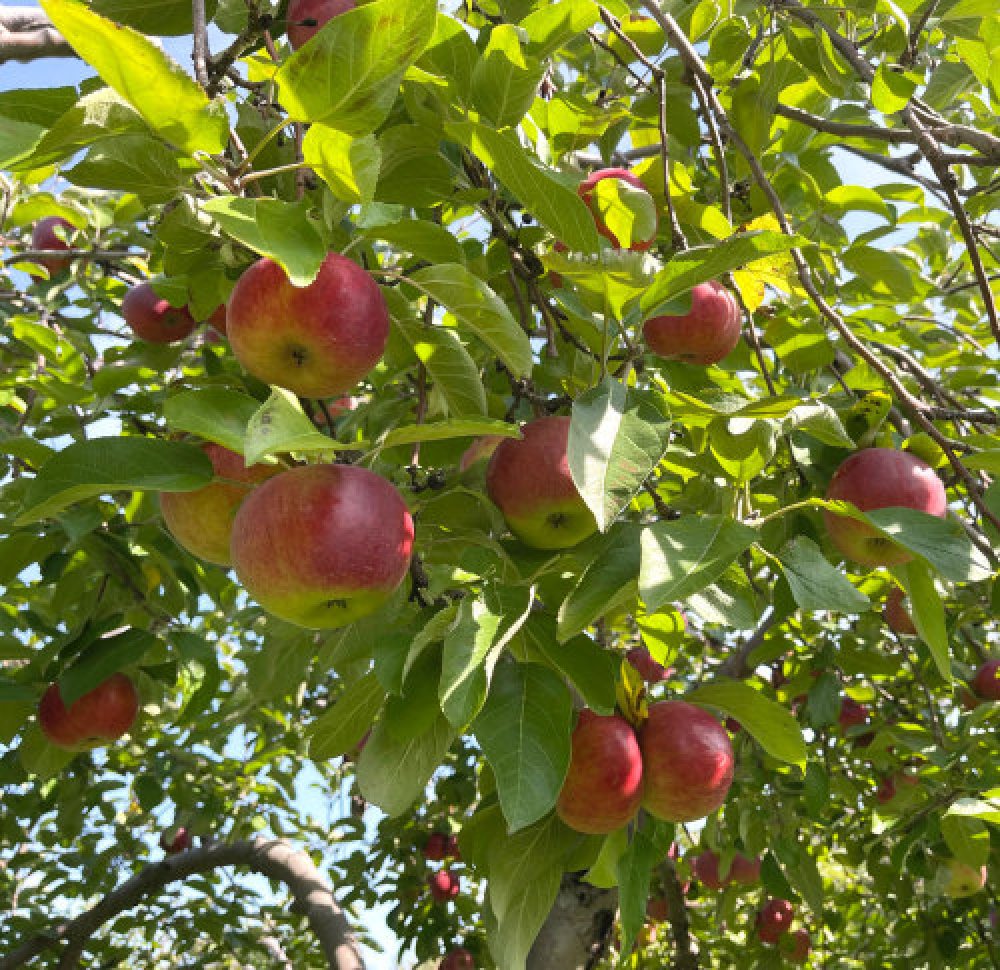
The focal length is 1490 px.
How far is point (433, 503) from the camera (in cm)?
83.0
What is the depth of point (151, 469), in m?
0.722
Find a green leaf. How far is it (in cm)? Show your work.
Pixel: (113, 473)
Edges: (27, 489), (207, 457)
Span in pixels = √((207 − 27)² + (489 − 457)²) = 183 px
Real span ≈ 8.6 cm
Distance = focal length × real span / span in pixels = 1490 × 8.6 / 183 = 70.0 cm
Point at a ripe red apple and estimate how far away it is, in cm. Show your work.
Pixel: (323, 545)
Edges: (233, 561), (413, 527)
Span in pixels = √((413 − 233)² + (561 − 527)²) = 183 px
Real span ≈ 8.7 cm
Distance = focal length × real span / span in pixels = 1490 × 8.7 / 183 = 70.8 cm
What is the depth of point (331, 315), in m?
0.712
